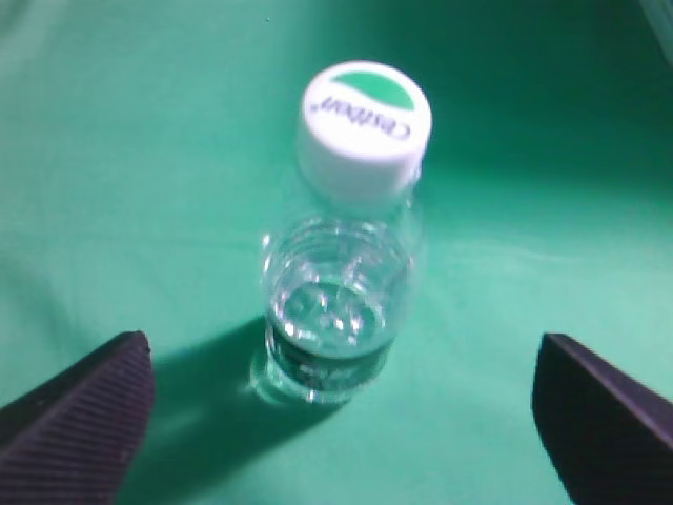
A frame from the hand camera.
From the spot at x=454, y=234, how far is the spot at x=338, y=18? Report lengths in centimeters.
22.2 cm
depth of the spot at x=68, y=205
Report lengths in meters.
0.314 m
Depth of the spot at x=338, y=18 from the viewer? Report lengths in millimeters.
432 mm
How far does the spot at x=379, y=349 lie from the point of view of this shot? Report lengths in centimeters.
19.9 cm
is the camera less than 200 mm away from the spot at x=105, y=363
yep
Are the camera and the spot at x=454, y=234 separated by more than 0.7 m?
nope
